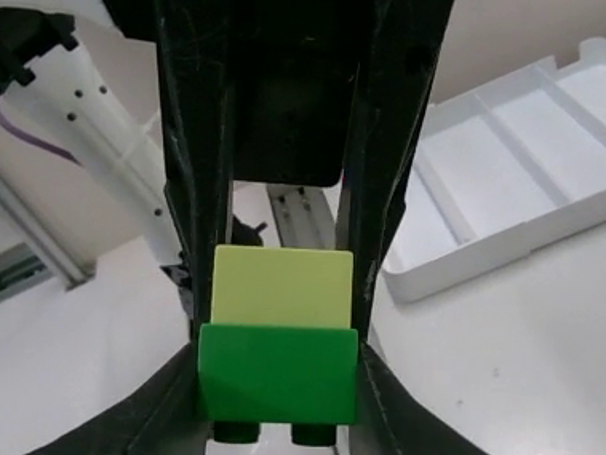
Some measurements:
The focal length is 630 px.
- sensor-to-point at (552,361) distance: 50cm
- the point at (454,398) z distance from camera: 51cm
- measured depth of the point at (544,414): 47cm
- true distance the point at (552,361) to the point at (368,273): 40cm
- the point at (197,155) distance from lens: 16cm
- farther one between the point at (368,273) and the point at (285,51): the point at (285,51)
- distance between the point at (544,414) and the point at (605,318): 10cm
